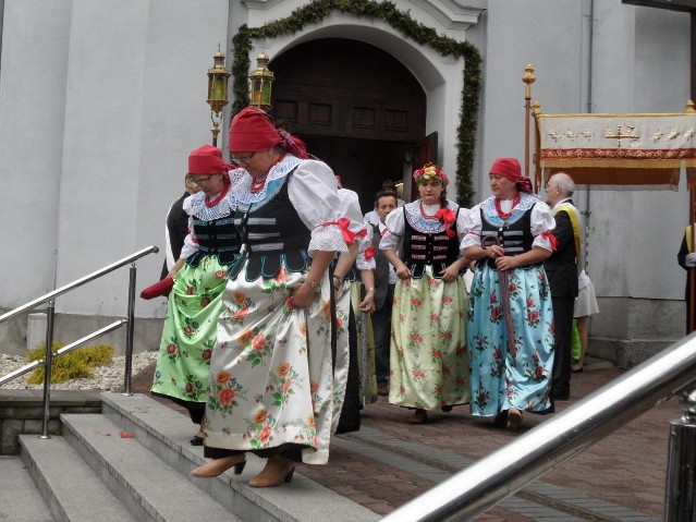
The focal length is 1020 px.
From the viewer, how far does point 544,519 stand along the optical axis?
411cm

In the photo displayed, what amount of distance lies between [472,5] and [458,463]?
9.25 meters

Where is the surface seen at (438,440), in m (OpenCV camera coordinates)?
(0.58, 1.15, 6.56)

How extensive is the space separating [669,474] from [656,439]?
487 cm

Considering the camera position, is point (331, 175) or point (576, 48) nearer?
point (331, 175)

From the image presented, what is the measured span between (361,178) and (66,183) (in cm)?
812

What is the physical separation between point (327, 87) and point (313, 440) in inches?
395

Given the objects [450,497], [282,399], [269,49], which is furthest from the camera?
[269,49]

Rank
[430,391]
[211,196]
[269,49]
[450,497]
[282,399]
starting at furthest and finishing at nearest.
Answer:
1. [269,49]
2. [430,391]
3. [211,196]
4. [282,399]
5. [450,497]

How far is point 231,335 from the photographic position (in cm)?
463

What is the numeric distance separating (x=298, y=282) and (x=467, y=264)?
3.01 meters

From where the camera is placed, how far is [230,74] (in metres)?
12.0

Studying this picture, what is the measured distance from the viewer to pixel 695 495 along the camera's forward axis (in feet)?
6.42

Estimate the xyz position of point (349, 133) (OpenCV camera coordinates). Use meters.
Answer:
(0.01, -1.74, 13.97)

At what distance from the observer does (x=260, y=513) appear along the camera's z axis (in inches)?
169

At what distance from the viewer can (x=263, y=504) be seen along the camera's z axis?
4266 millimetres

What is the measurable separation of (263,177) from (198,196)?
51.5 inches

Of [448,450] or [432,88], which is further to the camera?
[432,88]

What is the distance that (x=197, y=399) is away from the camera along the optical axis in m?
5.87

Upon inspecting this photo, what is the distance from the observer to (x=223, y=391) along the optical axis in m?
4.57

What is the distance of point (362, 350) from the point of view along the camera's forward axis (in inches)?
289

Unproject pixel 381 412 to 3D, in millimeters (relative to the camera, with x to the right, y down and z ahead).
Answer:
(269, 1211, 8190)

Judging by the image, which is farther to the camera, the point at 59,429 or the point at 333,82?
the point at 333,82
